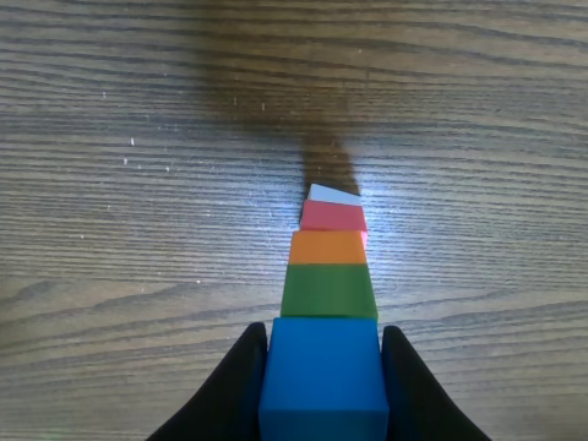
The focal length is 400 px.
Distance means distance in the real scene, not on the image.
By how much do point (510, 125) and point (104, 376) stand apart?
0.274 m

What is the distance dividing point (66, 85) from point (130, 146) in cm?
3.7

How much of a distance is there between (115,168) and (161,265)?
0.184 feet

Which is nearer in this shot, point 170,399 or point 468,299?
point 468,299

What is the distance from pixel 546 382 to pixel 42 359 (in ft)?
1.036

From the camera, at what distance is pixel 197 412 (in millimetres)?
66

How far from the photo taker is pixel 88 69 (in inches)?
7.34

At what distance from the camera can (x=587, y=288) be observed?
0.695 feet

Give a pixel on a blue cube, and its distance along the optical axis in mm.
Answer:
(324, 375), 84 mm

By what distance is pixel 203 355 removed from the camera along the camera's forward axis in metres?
0.247

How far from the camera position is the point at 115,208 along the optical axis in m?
0.212

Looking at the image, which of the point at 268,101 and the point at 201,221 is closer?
the point at 268,101

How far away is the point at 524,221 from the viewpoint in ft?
0.653

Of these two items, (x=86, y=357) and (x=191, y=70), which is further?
(x=86, y=357)

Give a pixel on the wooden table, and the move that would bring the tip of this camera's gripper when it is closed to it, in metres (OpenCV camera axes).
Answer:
(77, 146), offset (-0.111, -0.067, 0.102)

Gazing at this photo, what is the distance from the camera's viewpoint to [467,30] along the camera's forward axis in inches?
6.60

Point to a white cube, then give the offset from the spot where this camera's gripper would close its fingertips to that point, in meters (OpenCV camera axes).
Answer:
(333,194), offset (0.012, -0.044, 0.095)

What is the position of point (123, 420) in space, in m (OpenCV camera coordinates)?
(-0.114, 0.134, 0.274)

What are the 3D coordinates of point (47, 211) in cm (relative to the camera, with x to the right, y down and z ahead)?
(-12.7, -0.5, 21.6)

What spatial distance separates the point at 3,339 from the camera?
253mm
